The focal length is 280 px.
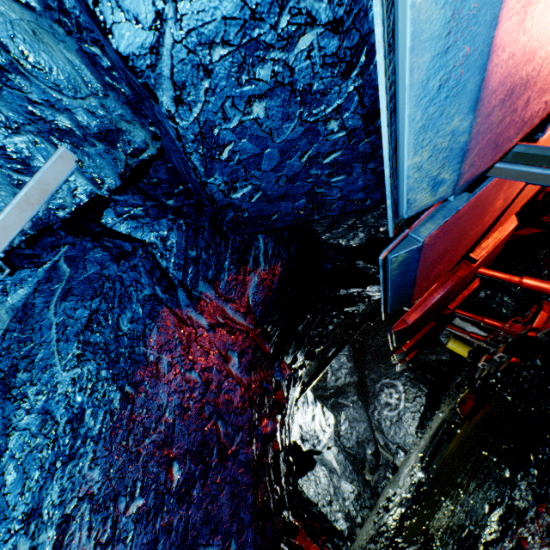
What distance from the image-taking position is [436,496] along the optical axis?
6934 millimetres

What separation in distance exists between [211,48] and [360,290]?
506cm

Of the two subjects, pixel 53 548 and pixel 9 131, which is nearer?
pixel 53 548

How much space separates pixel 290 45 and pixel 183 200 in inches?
55.7

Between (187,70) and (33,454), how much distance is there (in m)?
1.67

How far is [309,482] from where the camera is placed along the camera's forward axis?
11508mm

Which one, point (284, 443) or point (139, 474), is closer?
point (139, 474)

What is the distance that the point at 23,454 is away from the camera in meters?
1.20

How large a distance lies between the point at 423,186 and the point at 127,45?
4.72 feet

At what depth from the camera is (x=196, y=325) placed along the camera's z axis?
6.70 ft

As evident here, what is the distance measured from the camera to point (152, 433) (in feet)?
5.19

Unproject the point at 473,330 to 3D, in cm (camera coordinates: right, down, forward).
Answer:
(825, 231, 1145)

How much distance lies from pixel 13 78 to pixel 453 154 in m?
2.17

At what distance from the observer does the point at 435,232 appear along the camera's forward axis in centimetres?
253

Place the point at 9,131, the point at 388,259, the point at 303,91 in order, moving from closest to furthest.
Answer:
the point at 303,91 → the point at 9,131 → the point at 388,259

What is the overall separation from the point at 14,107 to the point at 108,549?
2.22 m

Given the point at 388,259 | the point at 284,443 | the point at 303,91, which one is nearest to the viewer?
the point at 303,91

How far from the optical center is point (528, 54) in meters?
1.14

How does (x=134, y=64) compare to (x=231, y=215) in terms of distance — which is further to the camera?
(x=231, y=215)

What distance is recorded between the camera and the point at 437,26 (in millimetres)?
863

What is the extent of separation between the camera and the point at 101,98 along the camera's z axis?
150 centimetres

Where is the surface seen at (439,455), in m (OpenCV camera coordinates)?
(5.56, 6.09, 9.30)

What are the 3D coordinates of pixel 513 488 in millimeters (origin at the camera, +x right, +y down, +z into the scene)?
(3421, 3064, 3945)
